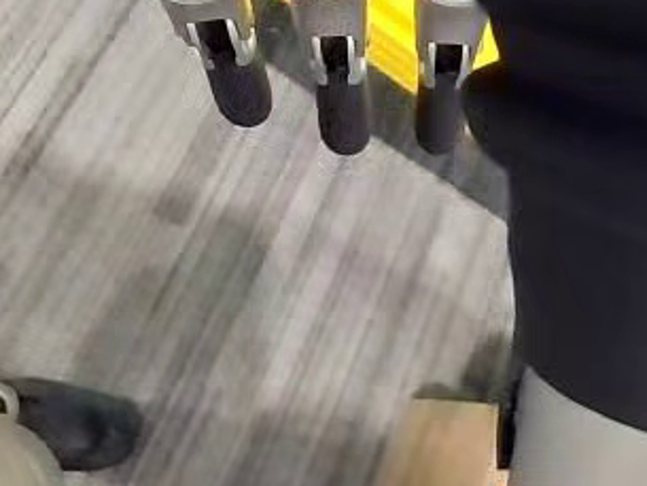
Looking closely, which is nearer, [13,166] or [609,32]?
[609,32]

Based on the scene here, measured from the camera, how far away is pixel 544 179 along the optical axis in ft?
0.233

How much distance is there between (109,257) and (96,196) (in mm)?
55

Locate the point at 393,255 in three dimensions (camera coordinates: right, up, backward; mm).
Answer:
(75, -14, -691)

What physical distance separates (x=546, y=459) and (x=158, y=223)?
1.850 feet

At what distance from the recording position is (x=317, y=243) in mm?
667

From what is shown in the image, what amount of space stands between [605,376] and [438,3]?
0.092 m

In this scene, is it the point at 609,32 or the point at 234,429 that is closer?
the point at 609,32

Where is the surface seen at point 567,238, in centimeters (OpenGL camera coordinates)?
(2.9, 0.0, -7.4)

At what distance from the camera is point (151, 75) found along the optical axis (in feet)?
2.093

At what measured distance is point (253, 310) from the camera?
25.29 inches

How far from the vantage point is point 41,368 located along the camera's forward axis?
0.592 m

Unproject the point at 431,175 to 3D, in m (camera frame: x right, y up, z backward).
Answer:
(0.121, 0.076, -0.714)

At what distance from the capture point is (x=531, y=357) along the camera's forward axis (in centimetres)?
9.1

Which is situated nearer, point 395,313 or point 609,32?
point 609,32

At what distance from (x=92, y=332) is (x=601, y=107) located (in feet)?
1.937

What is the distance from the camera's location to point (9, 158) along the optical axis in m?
0.601

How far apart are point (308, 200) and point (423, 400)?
244mm

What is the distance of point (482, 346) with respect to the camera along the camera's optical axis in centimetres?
71.3

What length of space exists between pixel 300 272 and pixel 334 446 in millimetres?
175

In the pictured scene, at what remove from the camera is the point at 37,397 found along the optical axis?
55.7cm
